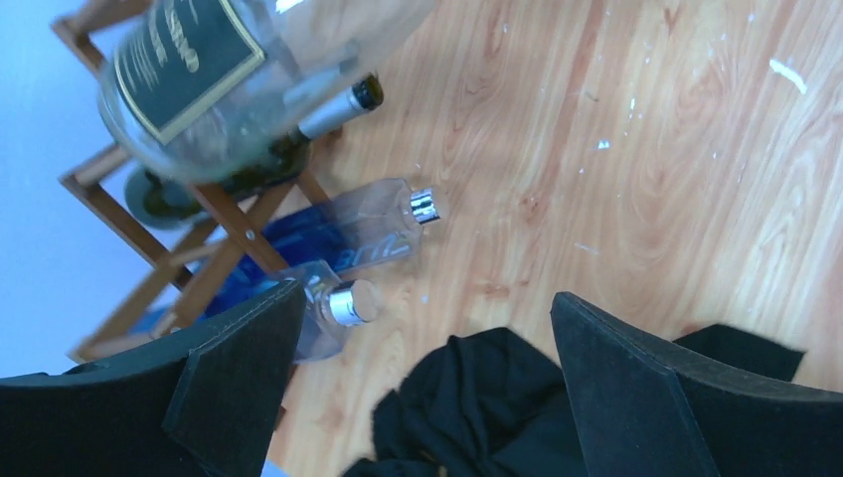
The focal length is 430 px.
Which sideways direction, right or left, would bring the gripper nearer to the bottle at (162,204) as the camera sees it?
left
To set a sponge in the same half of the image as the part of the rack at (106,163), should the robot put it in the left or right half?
left
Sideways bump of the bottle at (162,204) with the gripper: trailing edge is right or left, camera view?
right
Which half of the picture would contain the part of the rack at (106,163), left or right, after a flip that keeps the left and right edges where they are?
left
